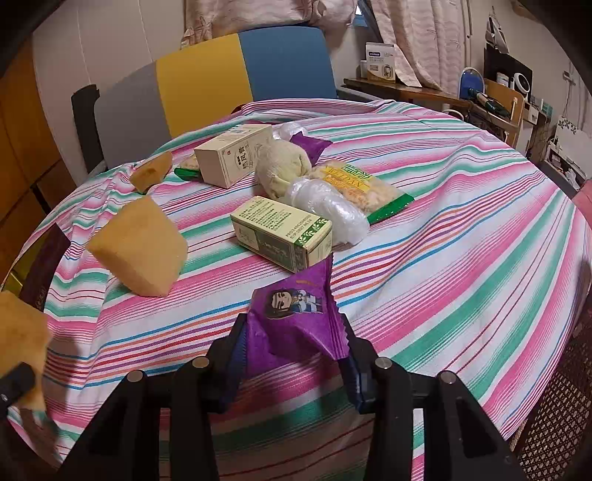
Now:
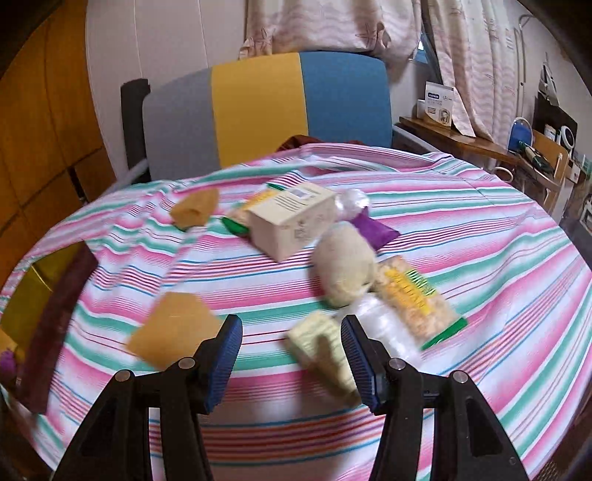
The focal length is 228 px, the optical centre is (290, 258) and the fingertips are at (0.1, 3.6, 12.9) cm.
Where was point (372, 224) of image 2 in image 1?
[306, 140]
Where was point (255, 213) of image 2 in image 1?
[200, 149]
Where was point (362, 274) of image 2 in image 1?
[295, 165]
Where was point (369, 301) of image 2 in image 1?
[303, 180]
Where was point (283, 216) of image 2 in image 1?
[224, 144]
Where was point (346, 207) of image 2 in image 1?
[284, 138]
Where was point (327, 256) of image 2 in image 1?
[263, 162]
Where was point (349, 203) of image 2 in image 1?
[286, 134]
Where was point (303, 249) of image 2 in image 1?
[247, 175]
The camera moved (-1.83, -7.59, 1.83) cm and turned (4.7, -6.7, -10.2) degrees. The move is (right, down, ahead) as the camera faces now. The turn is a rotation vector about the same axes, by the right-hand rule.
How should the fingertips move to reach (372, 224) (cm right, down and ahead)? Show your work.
In image 1: (306, 140)
Lens distortion: too large to triangulate
Depth by eye ≈ 23.3 cm
Right of the camera ≈ 8.8 cm
Down from the camera ≈ -3.7 cm
From the fingertips = (right, down, depth) - fingertips = (8.8, -3.7, 23.3) - (0.1, 3.6, 12.9) = (8.7, -7.3, 10.4) cm
Is that point where the fingertips would close? no
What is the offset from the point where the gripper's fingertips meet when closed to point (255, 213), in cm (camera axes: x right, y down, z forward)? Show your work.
In image 1: (200, 149)
Lens distortion: too large to triangulate
Depth by eye ≈ 23.2 cm
Right of the camera = (x - centre x) × depth / focal length = (255 - 290) × 23.2 / 228 = -3.6 cm
Down from the camera = (y - centre y) × depth / focal length = (213 - 258) × 23.2 / 228 = -4.6 cm
From the fingertips = (right, down, depth) - fingertips = (-3.6, -4.6, 23.2) - (0.1, 3.6, 12.9) = (-3.7, -8.2, 10.3) cm
Is that point where the fingertips would close? no
